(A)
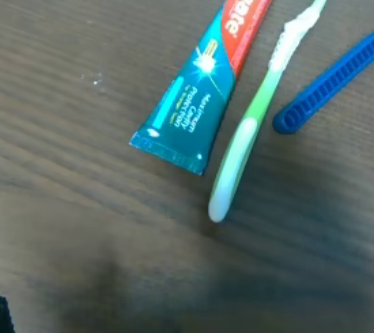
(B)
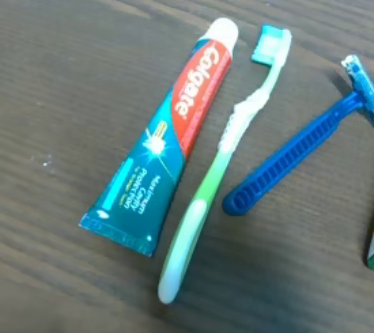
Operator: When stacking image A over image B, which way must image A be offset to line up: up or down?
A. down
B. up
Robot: A. down
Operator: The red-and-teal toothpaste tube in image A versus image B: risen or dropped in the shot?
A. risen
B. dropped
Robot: A. risen
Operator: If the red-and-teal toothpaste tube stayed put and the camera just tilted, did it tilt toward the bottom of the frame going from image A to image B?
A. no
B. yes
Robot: A. no
